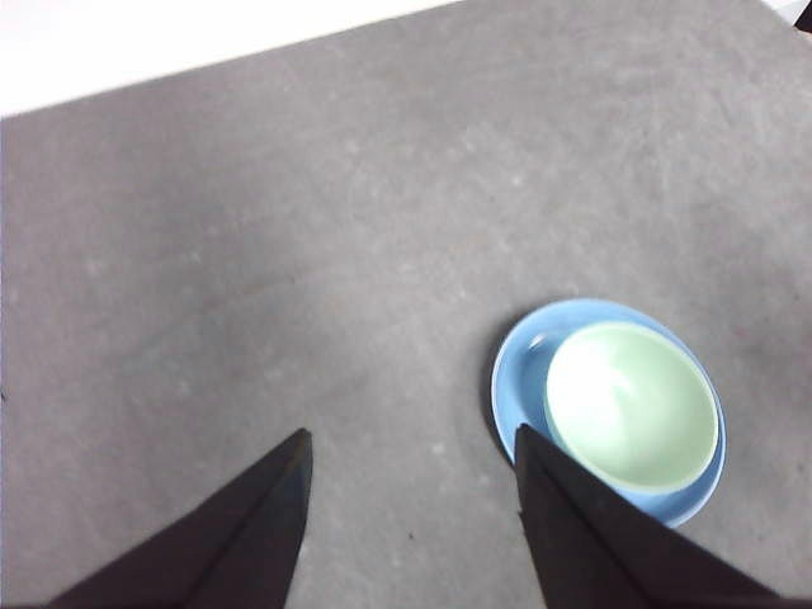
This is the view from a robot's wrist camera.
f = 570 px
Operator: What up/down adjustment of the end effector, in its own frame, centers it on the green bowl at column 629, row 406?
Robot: Down: 189 millimeters
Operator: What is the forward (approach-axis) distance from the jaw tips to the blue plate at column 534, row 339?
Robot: Around 364 millimeters
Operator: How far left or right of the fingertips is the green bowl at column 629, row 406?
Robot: Right: 186 millimeters
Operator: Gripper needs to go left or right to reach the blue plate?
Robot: Right
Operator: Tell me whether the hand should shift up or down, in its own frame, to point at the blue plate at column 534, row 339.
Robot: Down
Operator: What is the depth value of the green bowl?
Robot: Around 505 millimeters
